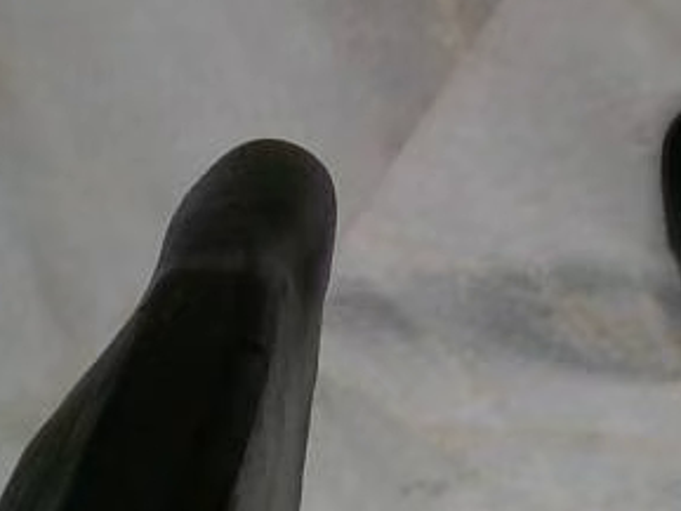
(1) dist pixel 413,1 to pixel 675,81? (in mm) Just the number.
Solution: 183
(2) Along the viewing direction, how far away is pixel 533,380? (in mm) Just the number.
Solution: 660
(3) Please report the distance between the lens and pixel 675,81. (in mm) Just the number.
Solution: 604
(4) please estimate depth for pixel 446,260
(in mm) Just the number.
Solution: 662
(5) What's the distance from my viewpoint to pixel 651,229? (in mm) Just the number.
Solution: 623
(6) Report the depth value at pixel 620,279. (in mm) Just the number.
Solution: 633
(7) the depth at pixel 413,1? (in mm) Just the number.
Solution: 640
